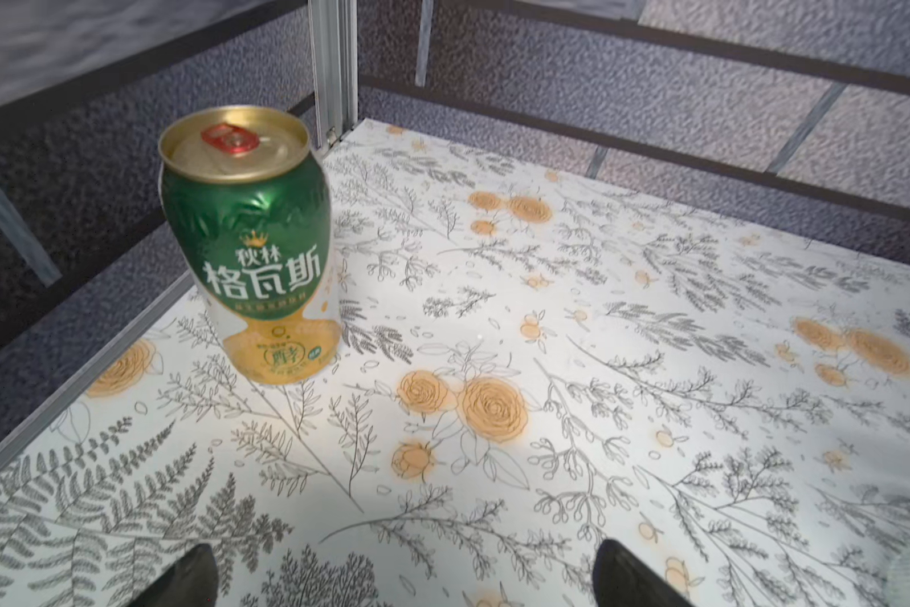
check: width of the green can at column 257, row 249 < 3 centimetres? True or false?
False.
